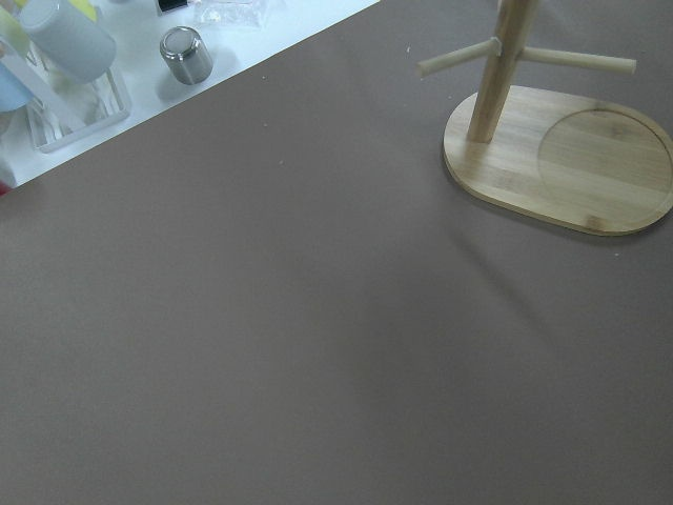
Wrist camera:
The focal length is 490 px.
Q1. What's the depth to point (x=303, y=164)?
A) 49.8 centimeters
B) 70.2 centimeters
A1. A

Q2. how far apart point (x=481, y=427) and point (x=237, y=198)
A) 52.1 centimeters
B) 18.4 centimeters
C) 10.9 centimeters
D) 31.0 centimeters
A2. D

Q3. How far back from the lens is point (x=67, y=371)?
A) 80.9 centimeters
B) 25.2 centimeters
C) 145.0 centimeters
D) 45.1 centimeters
A3. D

Q4. what is distance of point (x=519, y=156) to the camera
A) 92.0 centimeters
B) 46.8 centimeters
A4. B

Q5. camera to point (x=481, y=427) distance pls
A) 87.0 centimeters
B) 40.0 centimeters
A5. B

Q6. Distance of point (x=237, y=198) from the lens?
A) 107.2 centimeters
B) 49.3 centimeters
C) 233.0 centimeters
D) 506.4 centimeters
A6. B

